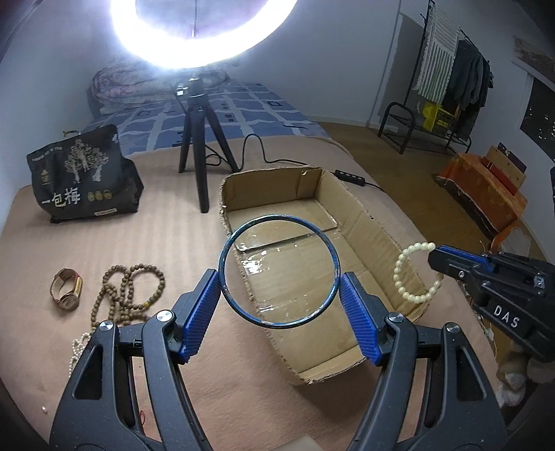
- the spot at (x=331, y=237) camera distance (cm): 30.2
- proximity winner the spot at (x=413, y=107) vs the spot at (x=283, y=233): spot at (x=283, y=233)
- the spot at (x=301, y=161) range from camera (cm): 46.0
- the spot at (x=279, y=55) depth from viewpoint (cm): 119.5
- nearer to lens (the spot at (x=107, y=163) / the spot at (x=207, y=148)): spot at (x=107, y=163)
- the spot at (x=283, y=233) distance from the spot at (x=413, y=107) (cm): 240.5
